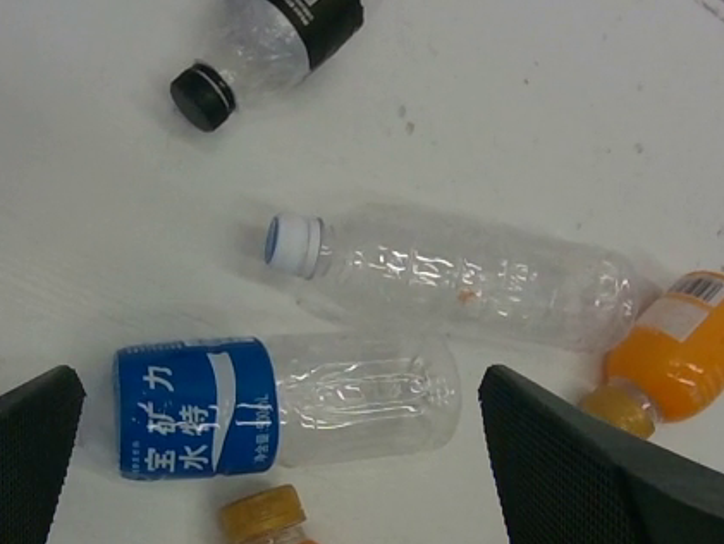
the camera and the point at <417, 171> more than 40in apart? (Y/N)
N
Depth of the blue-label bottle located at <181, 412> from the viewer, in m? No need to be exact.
0.28m
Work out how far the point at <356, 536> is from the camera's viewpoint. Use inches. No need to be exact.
14in
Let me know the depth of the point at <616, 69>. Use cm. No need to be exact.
50cm
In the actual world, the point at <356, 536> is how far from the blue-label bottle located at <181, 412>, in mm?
140mm
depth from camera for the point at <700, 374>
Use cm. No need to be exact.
40cm
